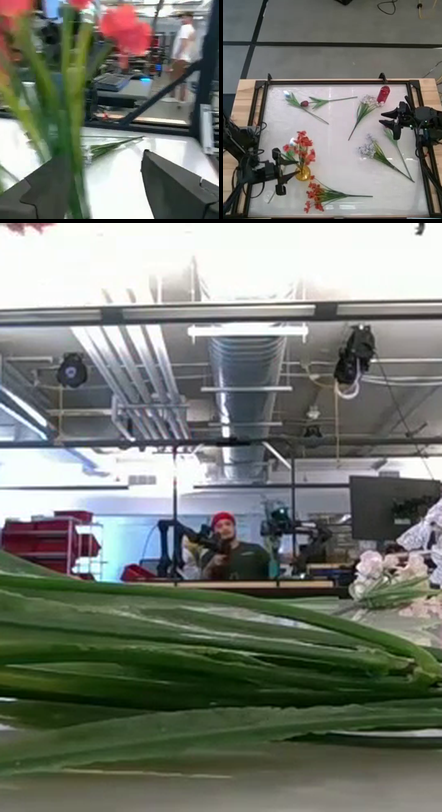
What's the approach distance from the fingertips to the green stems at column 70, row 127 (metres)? 0.007 m
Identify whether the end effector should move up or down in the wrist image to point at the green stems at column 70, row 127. up
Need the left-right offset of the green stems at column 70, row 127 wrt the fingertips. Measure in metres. 0.018 m left
